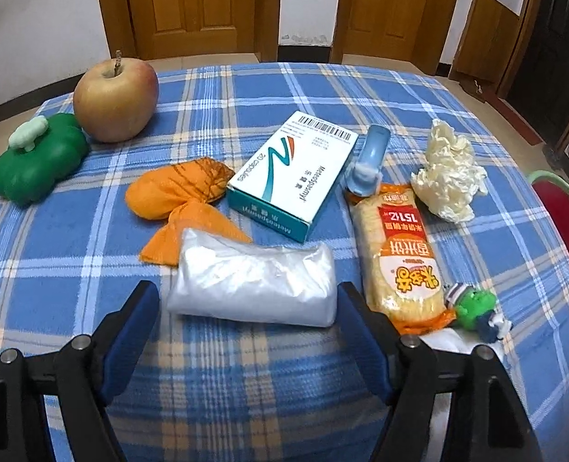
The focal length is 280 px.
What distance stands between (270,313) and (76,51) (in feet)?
5.890

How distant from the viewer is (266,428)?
3.81 inches

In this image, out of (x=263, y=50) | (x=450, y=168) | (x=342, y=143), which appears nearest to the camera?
(x=450, y=168)

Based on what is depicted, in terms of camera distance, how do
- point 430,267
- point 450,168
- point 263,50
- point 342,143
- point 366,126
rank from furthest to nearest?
point 263,50 → point 366,126 → point 342,143 → point 450,168 → point 430,267

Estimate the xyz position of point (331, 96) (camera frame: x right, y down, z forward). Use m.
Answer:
(0.049, -0.130, 0.248)

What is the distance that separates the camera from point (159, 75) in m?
0.252

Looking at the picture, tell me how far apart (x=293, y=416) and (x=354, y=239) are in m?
0.098

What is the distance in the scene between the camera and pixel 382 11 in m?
1.481

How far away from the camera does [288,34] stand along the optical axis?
1364 millimetres

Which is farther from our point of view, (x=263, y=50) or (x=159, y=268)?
(x=263, y=50)

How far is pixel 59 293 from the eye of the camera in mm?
114

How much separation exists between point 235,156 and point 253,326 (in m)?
0.114

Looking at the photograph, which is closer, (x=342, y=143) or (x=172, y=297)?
(x=172, y=297)

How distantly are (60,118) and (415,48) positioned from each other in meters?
2.483

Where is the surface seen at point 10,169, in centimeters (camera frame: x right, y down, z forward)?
(-19.9, -4.2, 12.7)

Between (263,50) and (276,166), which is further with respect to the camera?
(263,50)

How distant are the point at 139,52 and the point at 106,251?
1911 millimetres

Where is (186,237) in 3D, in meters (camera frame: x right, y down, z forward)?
(-0.038, 0.003, 0.105)

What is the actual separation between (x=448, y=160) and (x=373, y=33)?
6.954 ft

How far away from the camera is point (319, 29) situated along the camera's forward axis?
1.371 meters

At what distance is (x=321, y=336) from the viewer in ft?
0.404

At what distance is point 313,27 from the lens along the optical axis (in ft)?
4.439

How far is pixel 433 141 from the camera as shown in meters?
0.161
